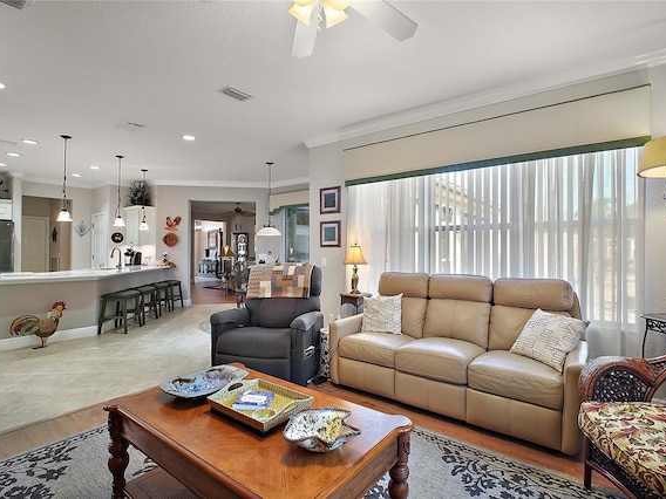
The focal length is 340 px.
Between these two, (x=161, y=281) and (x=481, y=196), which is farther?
(x=161, y=281)

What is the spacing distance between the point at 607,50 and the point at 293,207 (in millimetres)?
6010

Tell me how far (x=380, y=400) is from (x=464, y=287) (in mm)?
1248

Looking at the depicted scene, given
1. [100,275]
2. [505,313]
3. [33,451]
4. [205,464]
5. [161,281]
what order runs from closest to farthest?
[205,464] → [33,451] → [505,313] → [100,275] → [161,281]

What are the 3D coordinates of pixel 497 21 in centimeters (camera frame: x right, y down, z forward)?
(110, -151, 222)

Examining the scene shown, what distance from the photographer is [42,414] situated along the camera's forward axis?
8.96ft

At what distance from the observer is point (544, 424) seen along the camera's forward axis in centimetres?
206

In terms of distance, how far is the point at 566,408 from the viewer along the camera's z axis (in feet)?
6.48

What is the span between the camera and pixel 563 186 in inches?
114

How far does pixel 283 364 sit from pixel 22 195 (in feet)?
25.1

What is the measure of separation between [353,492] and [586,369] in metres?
1.47

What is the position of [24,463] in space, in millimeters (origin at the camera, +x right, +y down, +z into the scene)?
(-1818, 1262, 2075)

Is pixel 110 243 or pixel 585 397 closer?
pixel 585 397

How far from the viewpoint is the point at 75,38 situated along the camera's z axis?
2.47 meters

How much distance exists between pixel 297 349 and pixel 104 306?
3.90 meters

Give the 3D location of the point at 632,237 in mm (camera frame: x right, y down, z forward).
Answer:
(2366, -98, 2600)

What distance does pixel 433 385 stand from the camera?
2.56 metres

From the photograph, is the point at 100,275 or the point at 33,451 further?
the point at 100,275

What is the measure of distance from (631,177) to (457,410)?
2.28 m

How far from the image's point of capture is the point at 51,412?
2.75 meters

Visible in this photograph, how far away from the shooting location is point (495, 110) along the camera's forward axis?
3.23 metres

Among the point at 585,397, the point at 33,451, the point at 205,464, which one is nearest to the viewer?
the point at 205,464

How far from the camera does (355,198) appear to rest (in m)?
4.29
